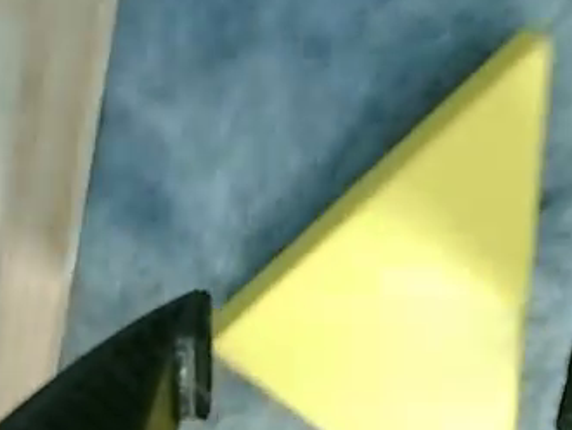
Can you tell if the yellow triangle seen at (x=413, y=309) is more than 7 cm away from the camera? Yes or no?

Yes

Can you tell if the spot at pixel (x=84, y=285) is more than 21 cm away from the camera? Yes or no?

No

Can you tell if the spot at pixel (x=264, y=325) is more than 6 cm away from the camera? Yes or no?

Yes

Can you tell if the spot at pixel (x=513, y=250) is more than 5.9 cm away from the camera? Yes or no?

Yes

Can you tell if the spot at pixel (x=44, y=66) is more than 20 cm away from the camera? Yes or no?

No

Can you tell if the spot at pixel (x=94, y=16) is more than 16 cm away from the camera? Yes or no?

No

